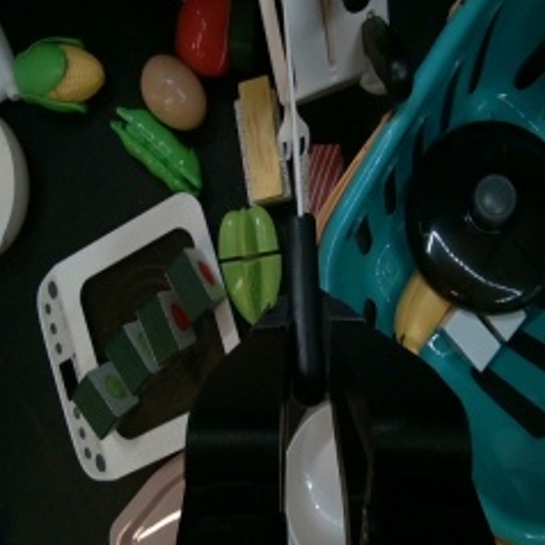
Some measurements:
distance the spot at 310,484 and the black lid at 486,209 214 mm
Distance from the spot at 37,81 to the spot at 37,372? 208 mm
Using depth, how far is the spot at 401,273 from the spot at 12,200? 353 mm
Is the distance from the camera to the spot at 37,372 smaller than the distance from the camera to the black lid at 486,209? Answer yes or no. no
